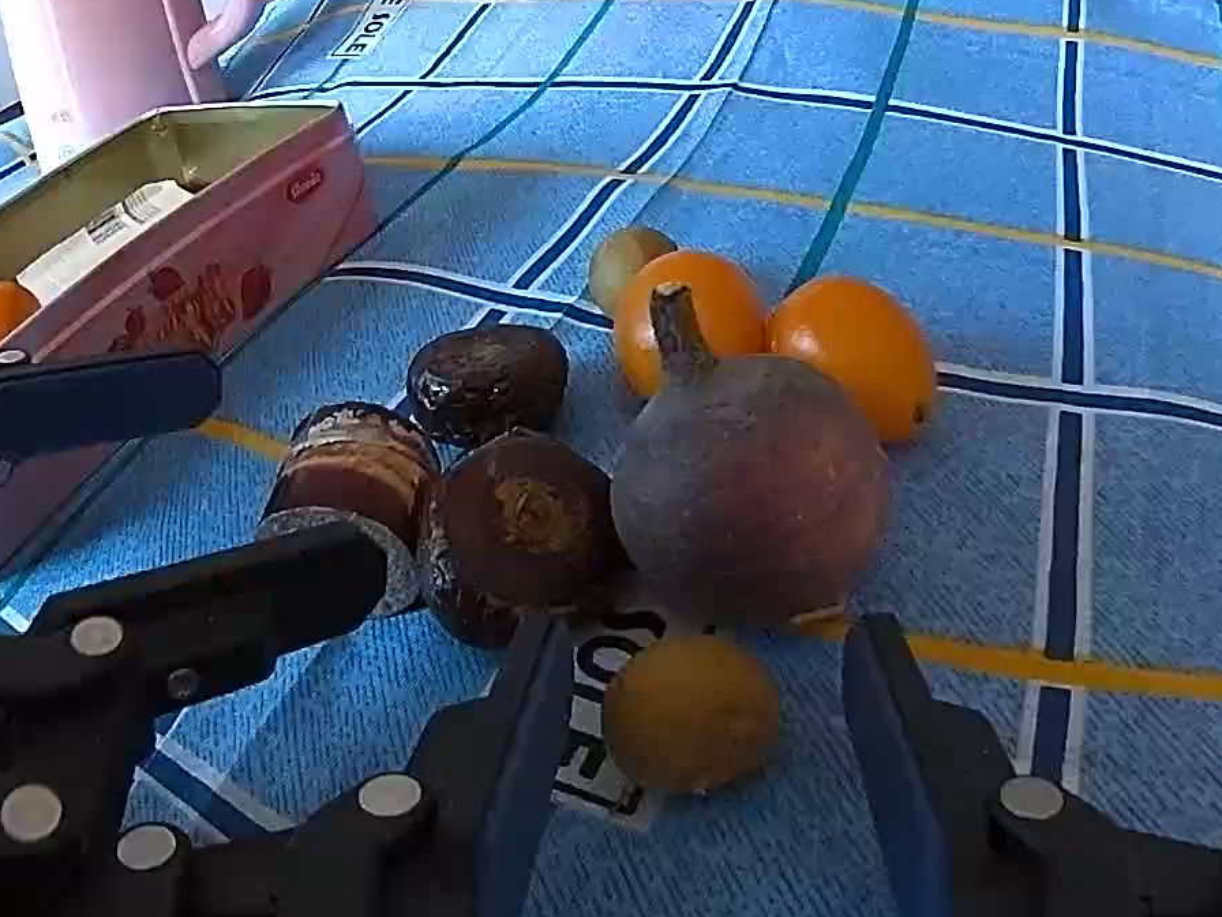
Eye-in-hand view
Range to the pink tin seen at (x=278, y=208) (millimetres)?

~238 mm

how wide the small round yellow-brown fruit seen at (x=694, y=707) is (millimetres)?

~26 mm

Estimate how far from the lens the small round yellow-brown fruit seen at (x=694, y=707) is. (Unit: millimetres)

~117 mm

